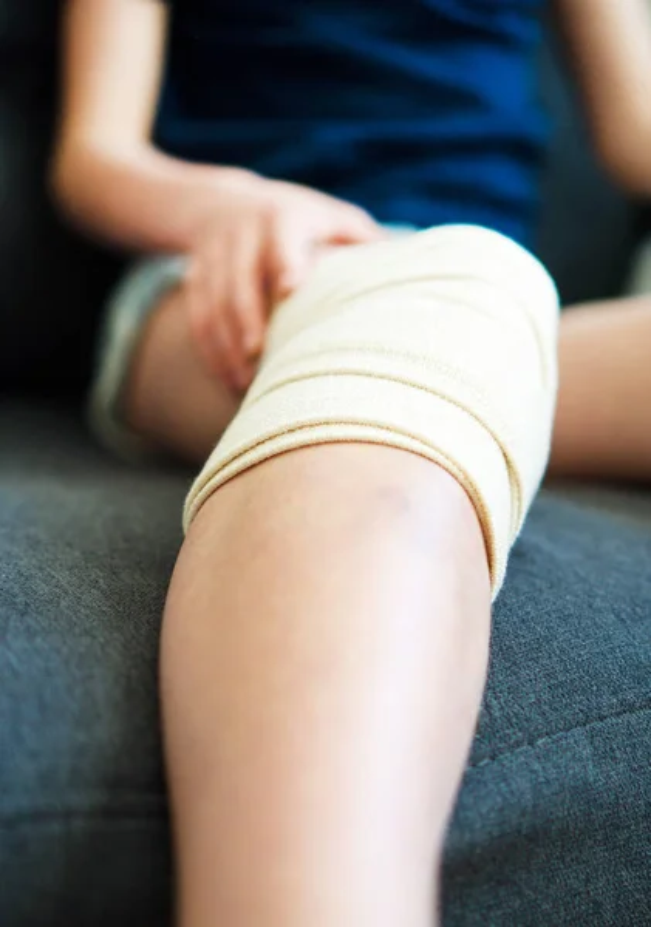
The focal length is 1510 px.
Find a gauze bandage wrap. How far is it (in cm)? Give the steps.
Pixel: (415, 368)
Endpoints: (251, 390), (554, 353)
Size in the image = √((554 - 251)² + (390 - 353)²) = 305 px
Real size ≈ 10.5 cm
Distance = focal length × real size / size in the image = 1510 × 10.5 / 305 = 52.0 cm
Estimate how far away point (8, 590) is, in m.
0.514
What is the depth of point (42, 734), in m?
0.458
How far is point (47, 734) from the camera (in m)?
0.458
